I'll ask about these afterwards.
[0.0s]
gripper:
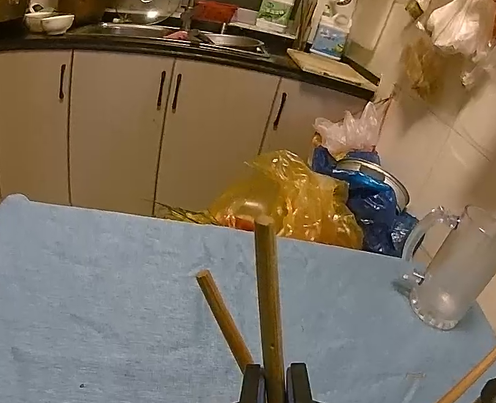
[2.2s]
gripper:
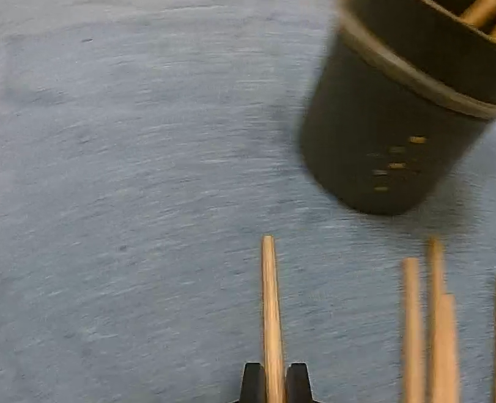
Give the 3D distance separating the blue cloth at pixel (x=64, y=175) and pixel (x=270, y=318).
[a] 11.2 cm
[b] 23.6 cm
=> a
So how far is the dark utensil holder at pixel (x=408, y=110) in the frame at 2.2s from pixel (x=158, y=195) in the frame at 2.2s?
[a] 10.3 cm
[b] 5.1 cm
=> a
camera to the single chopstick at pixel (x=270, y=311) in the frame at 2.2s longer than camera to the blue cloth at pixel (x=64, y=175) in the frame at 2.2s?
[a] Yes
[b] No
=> b
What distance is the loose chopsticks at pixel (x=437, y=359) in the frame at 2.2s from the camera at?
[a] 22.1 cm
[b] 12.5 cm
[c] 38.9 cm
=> b
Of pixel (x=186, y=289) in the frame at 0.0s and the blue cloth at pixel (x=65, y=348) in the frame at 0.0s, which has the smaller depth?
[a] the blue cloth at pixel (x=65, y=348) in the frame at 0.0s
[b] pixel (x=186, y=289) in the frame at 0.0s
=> a
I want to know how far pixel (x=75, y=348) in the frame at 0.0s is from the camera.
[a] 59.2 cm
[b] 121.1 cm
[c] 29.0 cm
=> c
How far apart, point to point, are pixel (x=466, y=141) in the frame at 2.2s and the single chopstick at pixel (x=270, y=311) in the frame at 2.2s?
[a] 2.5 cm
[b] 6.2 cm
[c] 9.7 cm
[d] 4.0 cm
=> c
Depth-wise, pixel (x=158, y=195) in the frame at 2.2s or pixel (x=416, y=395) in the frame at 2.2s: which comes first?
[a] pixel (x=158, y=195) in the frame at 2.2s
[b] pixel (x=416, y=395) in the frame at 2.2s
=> b
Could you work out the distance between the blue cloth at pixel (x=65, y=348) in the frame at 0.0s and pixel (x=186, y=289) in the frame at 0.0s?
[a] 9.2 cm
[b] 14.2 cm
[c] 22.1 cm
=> b
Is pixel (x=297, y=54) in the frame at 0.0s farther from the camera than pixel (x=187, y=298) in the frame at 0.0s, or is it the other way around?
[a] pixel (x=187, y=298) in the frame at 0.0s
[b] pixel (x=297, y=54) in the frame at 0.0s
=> b
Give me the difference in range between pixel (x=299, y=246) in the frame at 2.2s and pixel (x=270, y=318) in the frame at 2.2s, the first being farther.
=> 2.2 cm
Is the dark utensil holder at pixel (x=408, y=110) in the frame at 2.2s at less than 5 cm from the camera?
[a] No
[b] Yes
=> a
